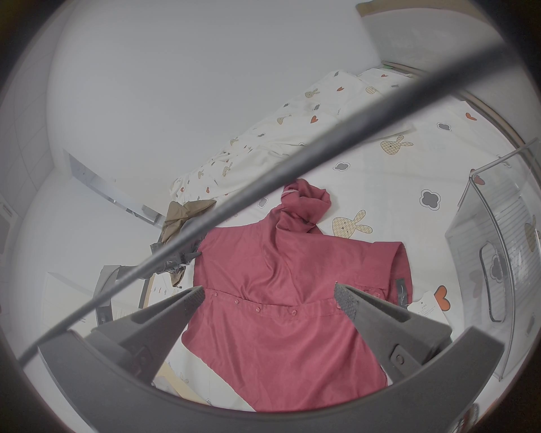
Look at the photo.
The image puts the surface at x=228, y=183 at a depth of 715 mm.
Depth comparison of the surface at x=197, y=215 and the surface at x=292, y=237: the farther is the surface at x=197, y=215.
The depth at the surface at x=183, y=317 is 64 mm.
